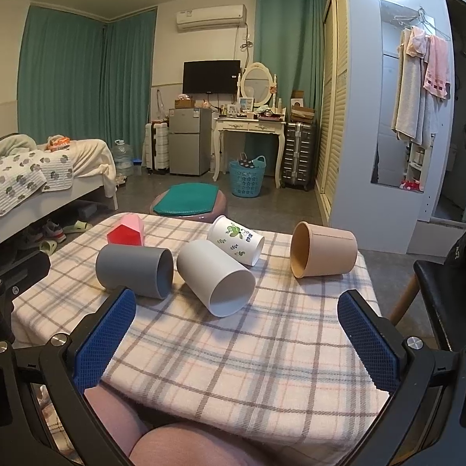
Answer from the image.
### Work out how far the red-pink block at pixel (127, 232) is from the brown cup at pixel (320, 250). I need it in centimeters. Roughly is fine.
31 cm

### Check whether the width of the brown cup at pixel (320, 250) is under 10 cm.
yes

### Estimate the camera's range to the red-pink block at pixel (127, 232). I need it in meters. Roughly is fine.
0.38 m

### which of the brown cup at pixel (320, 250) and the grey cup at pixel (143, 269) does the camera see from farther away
the brown cup

